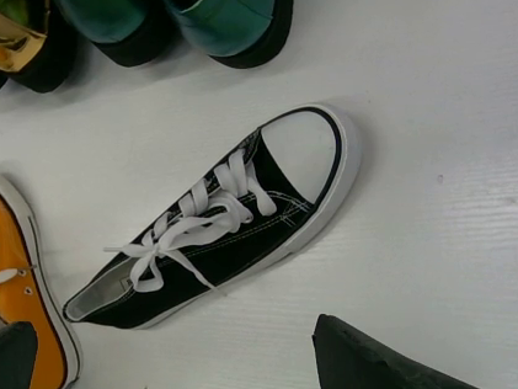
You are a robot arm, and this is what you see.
**If we want the gripper closer to the black sneaker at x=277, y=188, do we nudge it right or left?**
right

**Does the gripper undershoot the black sneaker with its fingertips when it advances 39 centimetres in its pointing direction?**
nope

